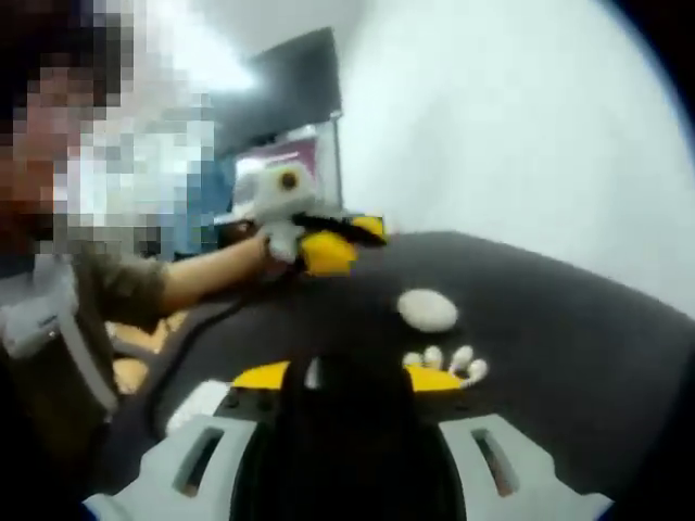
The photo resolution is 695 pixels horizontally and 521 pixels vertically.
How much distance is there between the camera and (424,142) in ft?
2.692

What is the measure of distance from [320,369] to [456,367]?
3.93 inches

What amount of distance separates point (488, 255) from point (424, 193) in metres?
0.559

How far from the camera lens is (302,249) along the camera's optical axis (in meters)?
0.198

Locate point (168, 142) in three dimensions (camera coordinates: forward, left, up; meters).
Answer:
(1.690, 1.984, 1.312)

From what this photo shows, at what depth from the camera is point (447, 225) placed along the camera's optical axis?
80.9cm

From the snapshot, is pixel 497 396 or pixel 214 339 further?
pixel 214 339

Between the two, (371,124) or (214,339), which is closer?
(214,339)

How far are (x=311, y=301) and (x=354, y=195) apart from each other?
62.93 inches

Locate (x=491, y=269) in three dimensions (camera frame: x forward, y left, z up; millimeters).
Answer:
(349, -250, -14)

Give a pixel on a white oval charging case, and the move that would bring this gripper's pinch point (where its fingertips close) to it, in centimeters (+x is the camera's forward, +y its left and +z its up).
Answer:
(427, 310), offset (6.5, -5.8, 1.1)

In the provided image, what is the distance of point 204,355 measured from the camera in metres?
0.170

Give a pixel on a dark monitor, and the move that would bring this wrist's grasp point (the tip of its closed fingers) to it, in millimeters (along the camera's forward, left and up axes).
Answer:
[288,83], offset (429, 206, 631)

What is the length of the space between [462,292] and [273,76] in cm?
83.4

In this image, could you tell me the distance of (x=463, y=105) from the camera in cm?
54.4

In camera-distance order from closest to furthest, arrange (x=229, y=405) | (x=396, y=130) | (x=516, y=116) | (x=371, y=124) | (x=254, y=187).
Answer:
(x=229, y=405) < (x=254, y=187) < (x=516, y=116) < (x=396, y=130) < (x=371, y=124)

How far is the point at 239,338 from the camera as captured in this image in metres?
0.203

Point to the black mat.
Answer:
[565, 326]

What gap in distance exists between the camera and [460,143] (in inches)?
24.67

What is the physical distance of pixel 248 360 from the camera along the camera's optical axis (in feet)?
0.554
